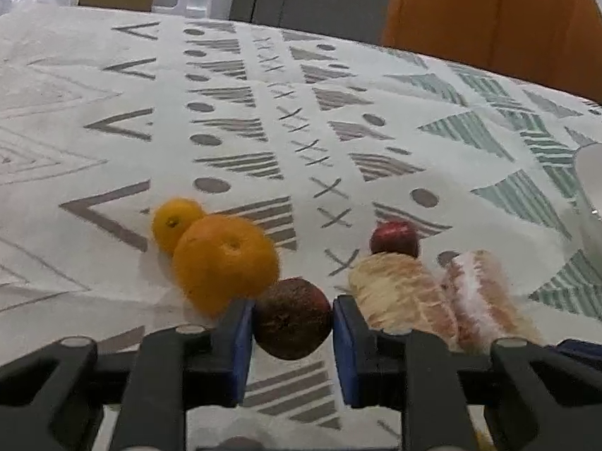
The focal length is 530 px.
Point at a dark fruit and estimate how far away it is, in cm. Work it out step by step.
Position in the image: (292, 317)
Endpoints: (262, 349), (321, 290)
Size in pixels = √((321 - 262)² + (349 - 290)²) = 83 px
Actual size ≈ 2.3 cm
Depth = focal length × actual size / size in pixels = 530 × 2.3 / 83 = 14.7 cm
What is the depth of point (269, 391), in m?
0.184
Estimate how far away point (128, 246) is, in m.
0.222
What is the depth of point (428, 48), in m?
0.711
